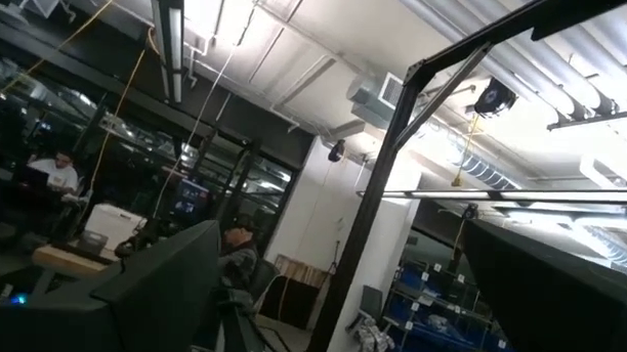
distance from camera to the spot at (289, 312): 564 cm
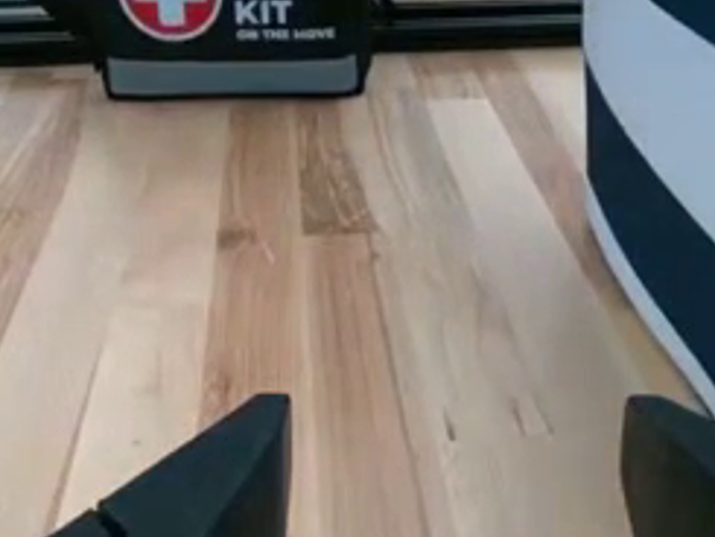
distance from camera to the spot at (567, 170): 54 cm
